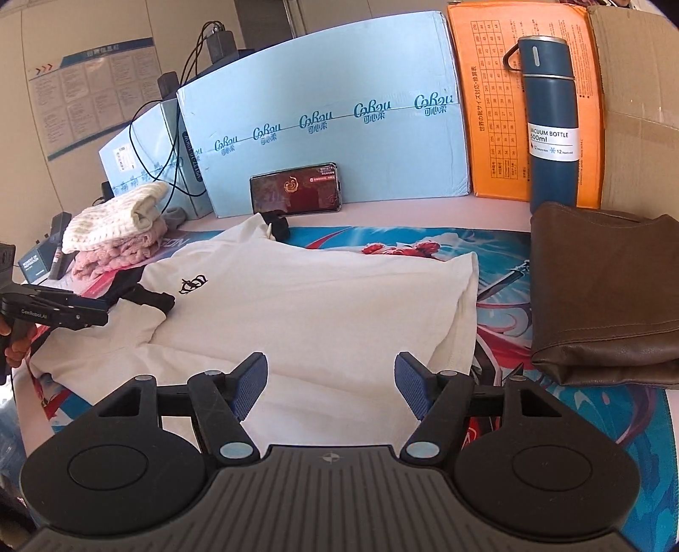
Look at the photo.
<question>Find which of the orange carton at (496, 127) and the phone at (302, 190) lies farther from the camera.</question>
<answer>The phone</answer>
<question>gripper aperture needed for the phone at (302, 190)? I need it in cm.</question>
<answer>7.4 cm</answer>
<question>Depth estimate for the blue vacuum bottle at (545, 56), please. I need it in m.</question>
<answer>0.206 m</answer>
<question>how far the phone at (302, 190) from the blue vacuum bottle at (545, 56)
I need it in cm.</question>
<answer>39.5 cm</answer>
